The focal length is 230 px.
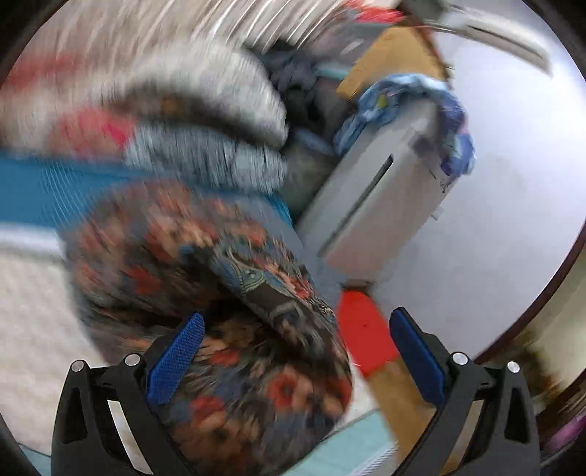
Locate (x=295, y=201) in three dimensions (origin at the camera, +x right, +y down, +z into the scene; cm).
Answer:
(0.3, -15.8, 78.4)

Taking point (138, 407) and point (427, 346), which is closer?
point (138, 407)

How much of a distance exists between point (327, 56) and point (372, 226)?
30.28 inches

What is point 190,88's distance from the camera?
0.418 meters

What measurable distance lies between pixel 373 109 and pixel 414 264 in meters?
0.664

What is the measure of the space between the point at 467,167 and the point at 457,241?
40.7 centimetres

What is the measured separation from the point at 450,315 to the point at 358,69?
3.238 feet

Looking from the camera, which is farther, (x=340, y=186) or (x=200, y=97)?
(x=340, y=186)

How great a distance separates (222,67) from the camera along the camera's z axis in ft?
1.479

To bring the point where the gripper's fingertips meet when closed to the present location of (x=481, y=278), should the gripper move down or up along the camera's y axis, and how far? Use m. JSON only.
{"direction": "down", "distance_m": 0.088}

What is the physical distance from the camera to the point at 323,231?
700 mm

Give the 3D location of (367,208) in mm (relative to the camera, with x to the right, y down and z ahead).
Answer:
(204, -107, 599)

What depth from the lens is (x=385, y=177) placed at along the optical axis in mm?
558

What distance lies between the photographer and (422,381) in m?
0.065

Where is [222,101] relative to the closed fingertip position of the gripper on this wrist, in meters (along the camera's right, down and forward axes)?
(-0.193, -0.420, 0.354)

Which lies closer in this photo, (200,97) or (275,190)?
(200,97)

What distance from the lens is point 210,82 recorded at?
0.439m

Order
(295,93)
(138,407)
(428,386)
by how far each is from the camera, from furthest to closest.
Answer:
(295,93)
(428,386)
(138,407)

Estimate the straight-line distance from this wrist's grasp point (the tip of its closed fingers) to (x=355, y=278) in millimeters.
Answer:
735

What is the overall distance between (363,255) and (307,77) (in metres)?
0.673

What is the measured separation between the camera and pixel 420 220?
701 millimetres

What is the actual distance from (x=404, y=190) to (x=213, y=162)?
54.4 centimetres

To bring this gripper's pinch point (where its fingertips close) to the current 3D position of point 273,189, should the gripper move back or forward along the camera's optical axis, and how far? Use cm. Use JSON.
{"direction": "forward", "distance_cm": 53.2}

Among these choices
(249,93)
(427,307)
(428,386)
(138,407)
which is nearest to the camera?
(138,407)

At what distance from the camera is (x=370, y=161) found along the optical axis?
594 mm

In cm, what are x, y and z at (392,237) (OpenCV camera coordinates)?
(33.0, -3.1, 71.2)

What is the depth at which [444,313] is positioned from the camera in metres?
0.728
